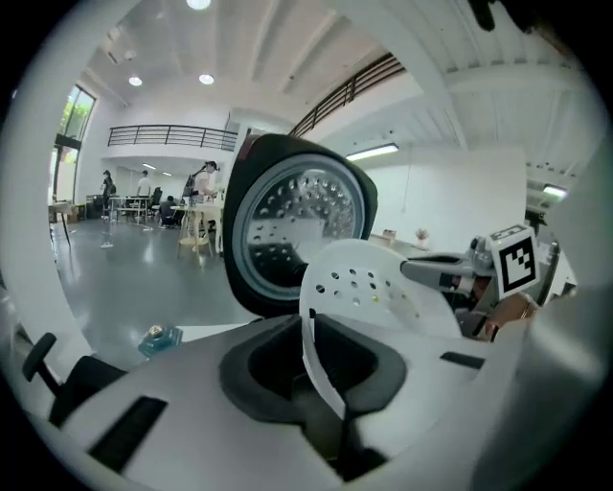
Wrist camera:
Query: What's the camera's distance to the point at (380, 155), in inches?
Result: 105.3 in
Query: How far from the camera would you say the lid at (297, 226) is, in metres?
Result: 0.206 m
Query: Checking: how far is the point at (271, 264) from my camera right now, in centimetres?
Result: 20.6 cm
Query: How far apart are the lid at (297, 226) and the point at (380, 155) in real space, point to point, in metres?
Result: 3.514 m
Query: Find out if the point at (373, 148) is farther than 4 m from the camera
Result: Nope
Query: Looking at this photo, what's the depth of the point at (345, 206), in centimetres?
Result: 23.7 cm
